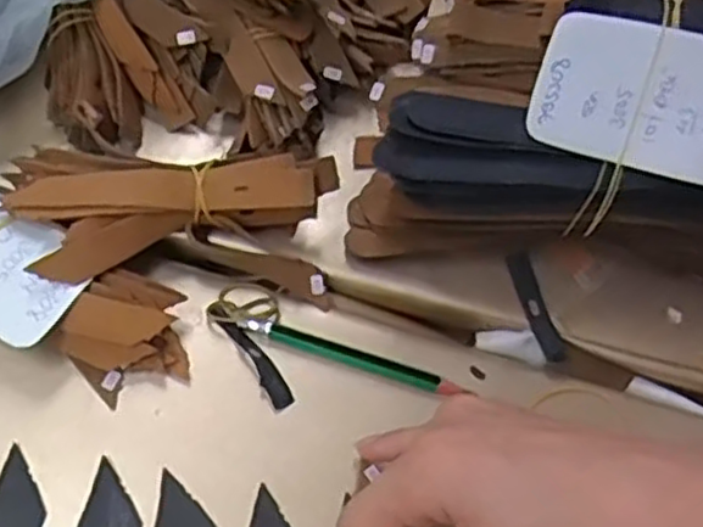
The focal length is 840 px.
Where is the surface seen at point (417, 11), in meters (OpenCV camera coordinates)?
(0.033, -0.127, 0.425)

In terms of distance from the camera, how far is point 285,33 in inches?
15.56

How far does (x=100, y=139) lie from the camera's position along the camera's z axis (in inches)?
14.67

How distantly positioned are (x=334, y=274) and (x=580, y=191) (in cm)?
11.0

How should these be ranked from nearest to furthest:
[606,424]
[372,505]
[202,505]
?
[372,505], [202,505], [606,424]

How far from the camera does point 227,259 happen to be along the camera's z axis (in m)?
0.38

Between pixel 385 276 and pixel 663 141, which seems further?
pixel 385 276

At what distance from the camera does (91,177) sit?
351mm

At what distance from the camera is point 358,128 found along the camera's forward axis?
0.41 meters

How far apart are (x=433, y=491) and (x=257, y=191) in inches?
6.07

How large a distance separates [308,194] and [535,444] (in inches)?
5.91

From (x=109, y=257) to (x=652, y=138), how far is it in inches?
8.81

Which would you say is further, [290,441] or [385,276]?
[385,276]

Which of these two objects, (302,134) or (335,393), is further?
(302,134)

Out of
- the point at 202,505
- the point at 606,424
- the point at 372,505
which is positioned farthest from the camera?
the point at 606,424

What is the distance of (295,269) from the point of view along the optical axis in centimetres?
37.4

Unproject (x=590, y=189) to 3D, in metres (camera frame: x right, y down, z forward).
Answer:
(0.096, -0.030, 0.344)

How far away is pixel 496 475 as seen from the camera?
24.8cm

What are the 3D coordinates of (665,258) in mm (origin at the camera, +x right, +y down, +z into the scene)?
(137, -2, 375)

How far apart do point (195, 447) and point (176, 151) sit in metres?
0.14

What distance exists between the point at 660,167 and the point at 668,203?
1.9 centimetres

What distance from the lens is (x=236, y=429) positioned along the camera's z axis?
13.44 inches

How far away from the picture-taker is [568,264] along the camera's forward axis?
1.258ft
